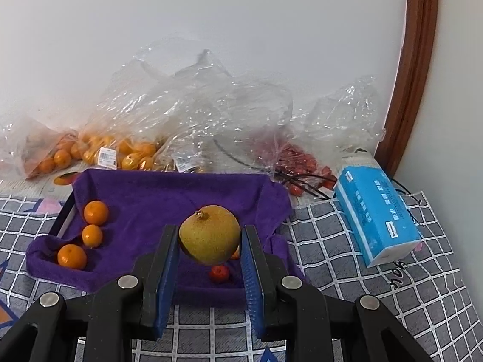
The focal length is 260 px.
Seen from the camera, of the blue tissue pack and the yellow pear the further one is the blue tissue pack.
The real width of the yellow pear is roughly 1.0 in.
